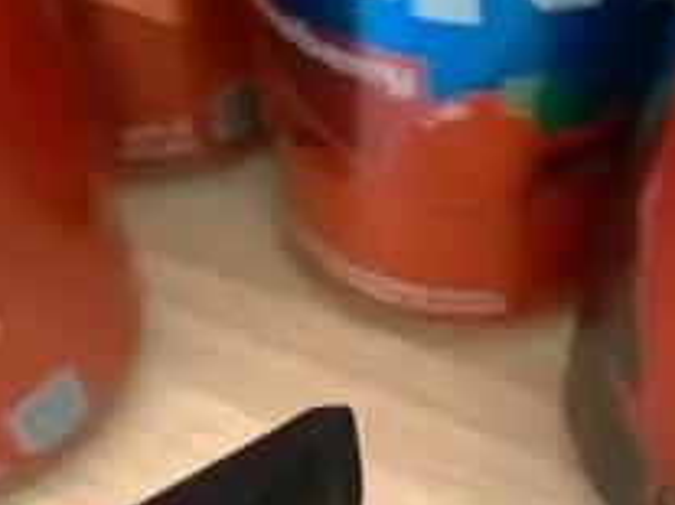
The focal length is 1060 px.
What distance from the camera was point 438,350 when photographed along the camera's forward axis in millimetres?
186

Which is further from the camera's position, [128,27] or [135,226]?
[135,226]

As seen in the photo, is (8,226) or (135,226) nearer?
(8,226)

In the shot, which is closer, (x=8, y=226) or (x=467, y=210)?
(x=8, y=226)

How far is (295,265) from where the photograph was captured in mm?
196

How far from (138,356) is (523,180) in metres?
0.075

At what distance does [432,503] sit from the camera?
17.1 cm

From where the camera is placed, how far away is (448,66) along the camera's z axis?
13.0 centimetres

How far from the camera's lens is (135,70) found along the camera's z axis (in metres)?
0.178

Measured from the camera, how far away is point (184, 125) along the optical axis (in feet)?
0.625

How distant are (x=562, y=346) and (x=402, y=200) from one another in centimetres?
5.0

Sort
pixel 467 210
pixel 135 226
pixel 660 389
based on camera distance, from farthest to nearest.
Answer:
pixel 135 226
pixel 467 210
pixel 660 389

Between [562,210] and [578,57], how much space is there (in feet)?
0.106

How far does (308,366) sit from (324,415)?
8.0 cm

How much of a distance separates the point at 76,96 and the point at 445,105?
45mm

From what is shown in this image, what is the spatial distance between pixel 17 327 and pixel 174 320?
4.9 centimetres

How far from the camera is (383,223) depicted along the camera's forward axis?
16.0 centimetres

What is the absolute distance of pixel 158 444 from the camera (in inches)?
7.01

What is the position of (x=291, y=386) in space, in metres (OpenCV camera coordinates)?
(-0.007, 0.022, 0.183)

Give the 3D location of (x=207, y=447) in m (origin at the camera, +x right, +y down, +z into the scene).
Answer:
(-0.020, 0.031, 0.177)

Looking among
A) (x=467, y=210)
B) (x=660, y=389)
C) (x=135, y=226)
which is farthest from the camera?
(x=135, y=226)

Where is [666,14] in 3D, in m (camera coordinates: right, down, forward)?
(0.039, -0.029, 0.124)

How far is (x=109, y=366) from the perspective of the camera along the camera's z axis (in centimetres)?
16.8
